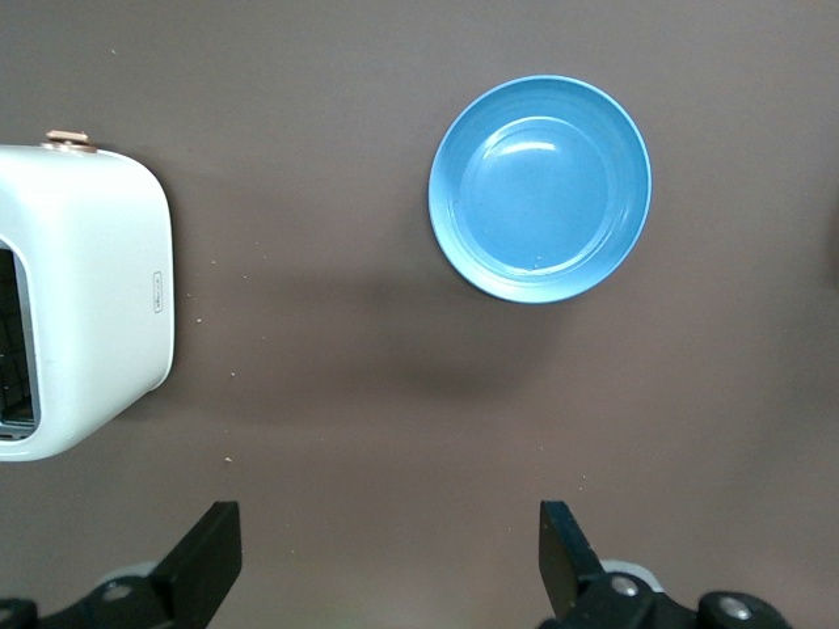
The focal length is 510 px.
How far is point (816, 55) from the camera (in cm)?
44.3
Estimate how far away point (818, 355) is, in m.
0.520
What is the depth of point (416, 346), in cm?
51.6
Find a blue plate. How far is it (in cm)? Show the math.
Location: (540, 186)
Edge pixels: (540, 76), (540, 302)
Size in the image = 302 - 76 = 226 px
Real size ≈ 19.7 cm
Depth = focal length × real size / size in the image = 510 × 19.7 / 226 = 44.5 cm
